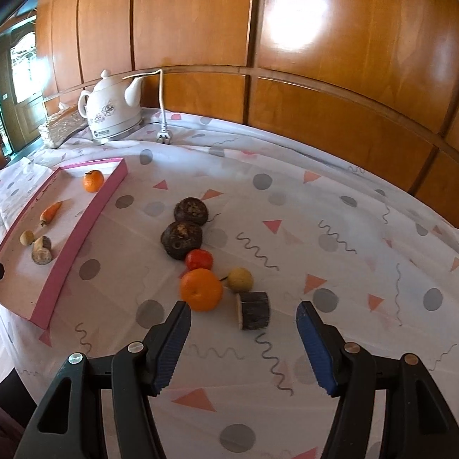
How wide is the dark wrinkled fruit near (182, 236), so I know how far to open the claw? Reply in plain English.
4.9 centimeters, roughly.
Is it the red tomato or the orange near (201, 287) that's farther from the camera? Reply in plain English.
I'd go with the red tomato.
